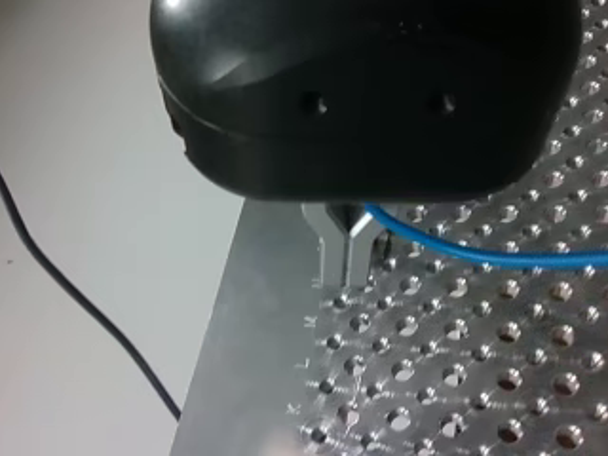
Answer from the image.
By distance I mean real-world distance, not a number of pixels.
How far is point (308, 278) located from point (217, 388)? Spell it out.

six centimetres

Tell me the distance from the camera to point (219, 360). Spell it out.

twenty-six centimetres

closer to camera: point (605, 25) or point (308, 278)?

point (308, 278)

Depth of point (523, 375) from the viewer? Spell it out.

twenty-two centimetres

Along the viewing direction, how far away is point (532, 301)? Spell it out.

twenty-four centimetres

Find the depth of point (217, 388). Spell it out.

twenty-five centimetres

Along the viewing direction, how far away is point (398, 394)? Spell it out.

twenty-three centimetres

